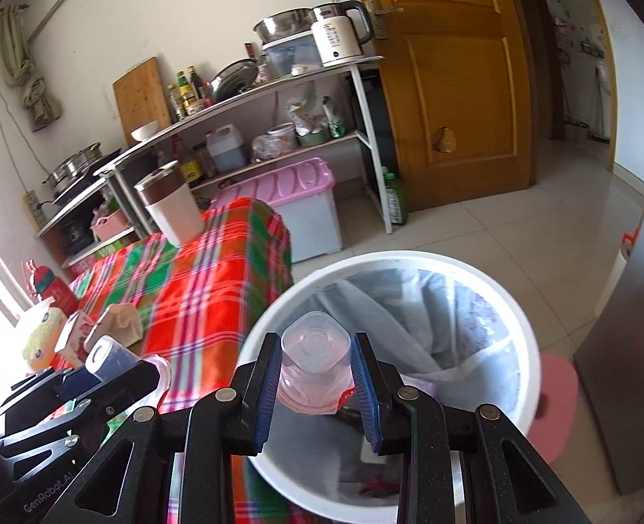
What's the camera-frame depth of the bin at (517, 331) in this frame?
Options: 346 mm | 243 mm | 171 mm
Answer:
171 mm
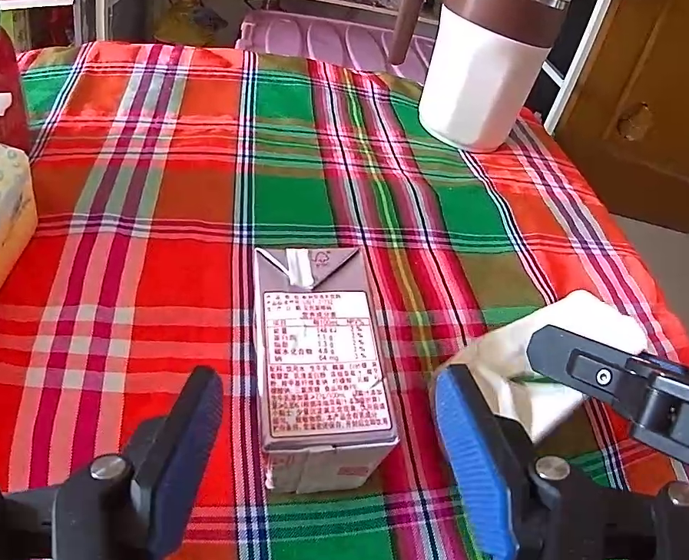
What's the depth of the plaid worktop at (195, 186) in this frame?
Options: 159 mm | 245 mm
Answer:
245 mm
